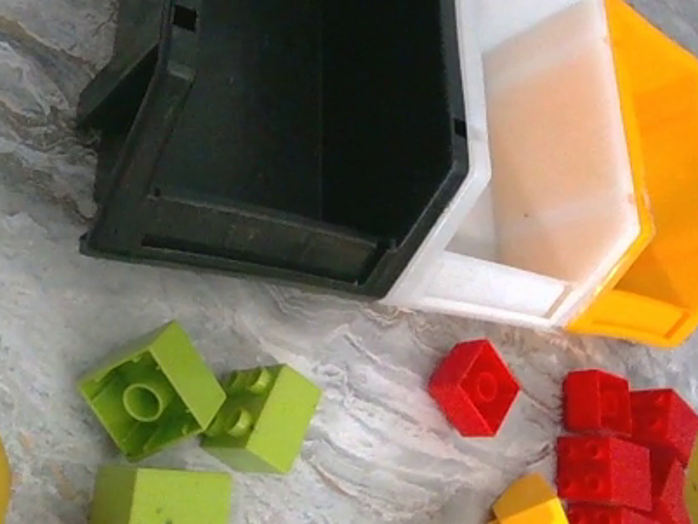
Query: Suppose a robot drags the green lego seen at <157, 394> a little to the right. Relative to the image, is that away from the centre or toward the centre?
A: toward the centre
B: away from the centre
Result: A
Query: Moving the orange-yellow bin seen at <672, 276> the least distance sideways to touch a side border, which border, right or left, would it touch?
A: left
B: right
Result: B
